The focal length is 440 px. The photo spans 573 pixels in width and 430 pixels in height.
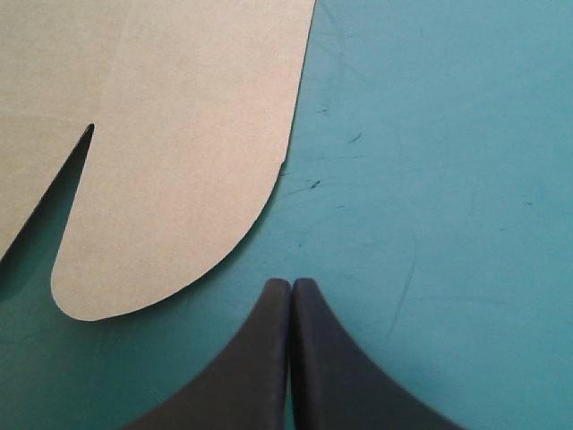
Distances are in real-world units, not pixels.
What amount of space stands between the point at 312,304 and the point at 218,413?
43 millimetres

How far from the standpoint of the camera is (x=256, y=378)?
73 millimetres

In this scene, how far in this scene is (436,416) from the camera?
0.063 m

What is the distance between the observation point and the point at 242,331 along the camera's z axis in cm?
8.9

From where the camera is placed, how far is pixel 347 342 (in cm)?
8.7

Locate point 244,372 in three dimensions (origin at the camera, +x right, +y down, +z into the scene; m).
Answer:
(-0.007, 0.030, 0.075)

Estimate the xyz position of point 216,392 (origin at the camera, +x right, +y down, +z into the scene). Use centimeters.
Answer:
(-1.1, 3.0, 6.8)

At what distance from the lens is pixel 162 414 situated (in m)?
0.062

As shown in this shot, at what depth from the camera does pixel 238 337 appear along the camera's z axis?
8.8 cm

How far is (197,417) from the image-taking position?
60 millimetres

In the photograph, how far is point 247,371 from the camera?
75 millimetres

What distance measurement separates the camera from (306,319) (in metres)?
0.095

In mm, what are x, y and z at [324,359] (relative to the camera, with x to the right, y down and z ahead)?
(7, 30, 80)
